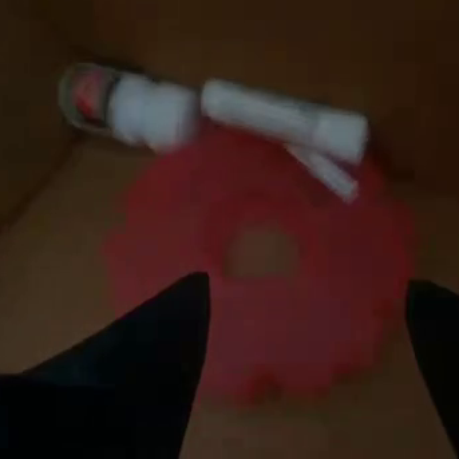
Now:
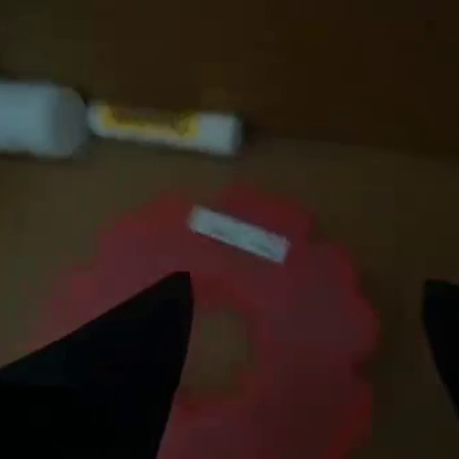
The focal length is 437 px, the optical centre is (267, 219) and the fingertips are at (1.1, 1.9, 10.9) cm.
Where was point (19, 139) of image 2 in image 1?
[145, 137]
